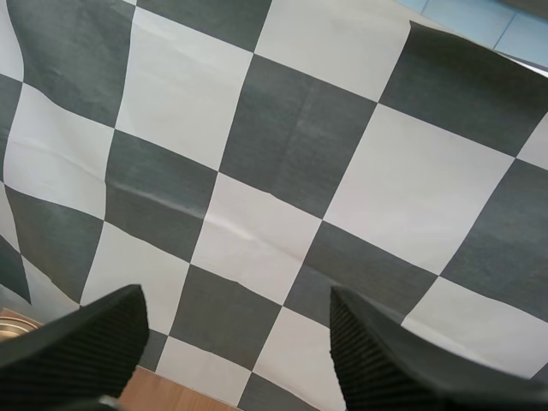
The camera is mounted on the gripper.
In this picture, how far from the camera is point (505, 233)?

37.1 centimetres

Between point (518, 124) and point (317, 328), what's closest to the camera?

Point (518, 124)

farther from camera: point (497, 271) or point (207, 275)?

Point (207, 275)

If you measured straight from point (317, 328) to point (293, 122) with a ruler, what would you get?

30.3 centimetres

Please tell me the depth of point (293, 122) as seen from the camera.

40.4 centimetres

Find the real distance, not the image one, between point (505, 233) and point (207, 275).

40.1 centimetres

